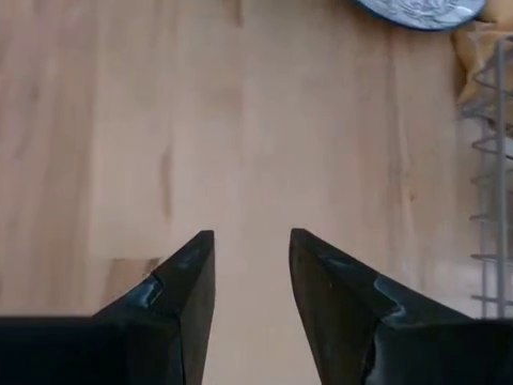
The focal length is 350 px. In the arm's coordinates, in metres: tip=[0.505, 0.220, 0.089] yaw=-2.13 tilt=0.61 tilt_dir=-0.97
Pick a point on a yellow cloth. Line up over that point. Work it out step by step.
Yellow cloth: pixel (473, 52)
Where the gripper would land: (193, 254)
Gap right in the picture ≈ 0.228 m
Gap up in the picture ≈ 0.162 m
Picture right, in the arm's axes = (cos(yaw), sin(yaw)) = (cos(-2.13), sin(-2.13)) = (-0.531, -0.848)
Picture up, in the arm's axes = (-sin(yaw), cos(yaw)) = (0.848, -0.531)
Move = gap right × picture right + gap up × picture up = 0.228 × (-0.531, -0.848) + 0.162 × (0.848, -0.531) = (0.016, -0.279) m
New position = tip + move = (0.505, 0.220) + (0.016, -0.279) = (0.521, -0.059) m
Length of the move = √(0.016² + (-0.279)²) = 0.279 m
Lined up before the move (within 0.02 m)? 0.279 ≥ 0.02, so no
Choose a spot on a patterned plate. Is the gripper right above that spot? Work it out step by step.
Patterned plate: pixel (429, 15)
Where the gripper would land: (193, 254)
Gap right in the picture ≈ 0.186 m
Gap up in the picture ≈ 0.187 m
Picture right, in the arm's axes = (cos(yaw), sin(yaw)) = (cos(-2.13), sin(-2.13)) = (-0.531, -0.848)
Picture up, in the arm's axes = (-sin(yaw), cos(yaw)) = (0.848, -0.531)
Move = gap right × picture right + gap up × picture up = 0.186 × (-0.531, -0.848) + 0.187 × (0.848, -0.531) = (0.060, -0.257) m
New position = tip + move = (0.505, 0.220) + (0.060, -0.257) = (0.565, -0.037) m
Length of the move = √(0.060² + (-0.257)²) = 0.264 m
Lined up (within 0.02 m)? 0.264 ≥ 0.02, so no
